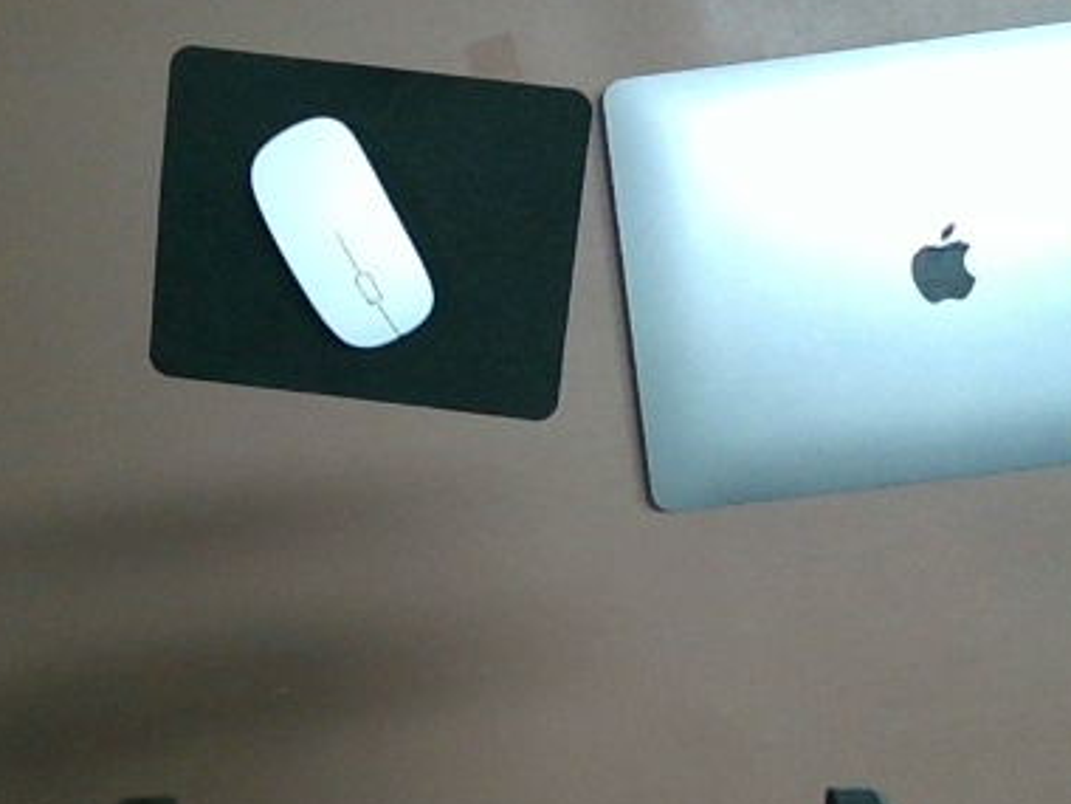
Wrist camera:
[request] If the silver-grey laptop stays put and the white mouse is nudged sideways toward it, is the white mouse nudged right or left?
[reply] right
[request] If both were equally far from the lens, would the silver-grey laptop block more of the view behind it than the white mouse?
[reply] yes
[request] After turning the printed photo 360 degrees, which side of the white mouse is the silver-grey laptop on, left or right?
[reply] right
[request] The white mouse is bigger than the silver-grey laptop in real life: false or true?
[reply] false
